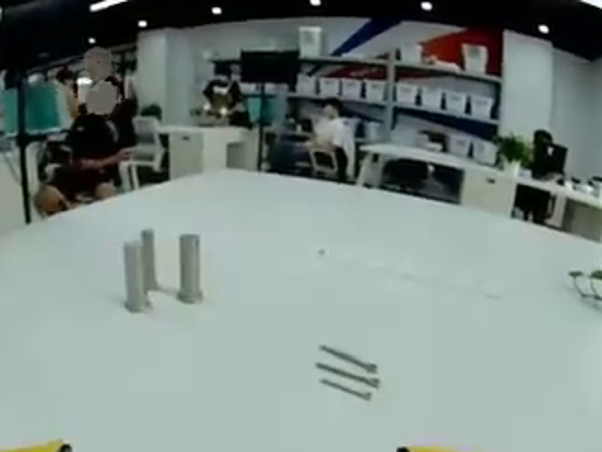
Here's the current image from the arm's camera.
Question: i need the depth for the point at 430,189
Give it in centimeters.
Answer: About 403 cm.

Question: Checking: how far is the point at 341,171 from my camera right now? Give it in centimeters.
Answer: About 459 cm.

Question: Which lies at a shorter distance from the camera: the point at 145,338 or the point at 82,41?
Answer: The point at 145,338.

Question: Farther one, the point at 265,236 or the point at 126,176?
Answer: The point at 126,176.

Question: Estimate the distance from the camera to the point at 176,139. Give it in centimeters.
Answer: About 357 cm.

